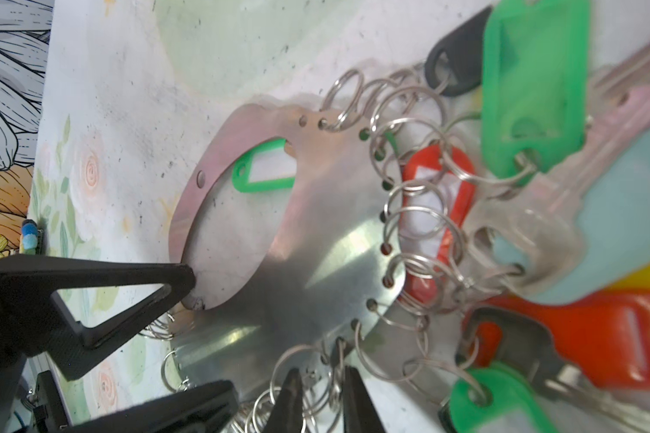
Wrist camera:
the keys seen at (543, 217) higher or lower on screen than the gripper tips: Higher.
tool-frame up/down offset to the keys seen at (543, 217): Up by 0.052 m.
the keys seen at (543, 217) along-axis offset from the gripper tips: 0.008 m.
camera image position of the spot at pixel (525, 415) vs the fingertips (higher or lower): Lower.
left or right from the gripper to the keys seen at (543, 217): Right.
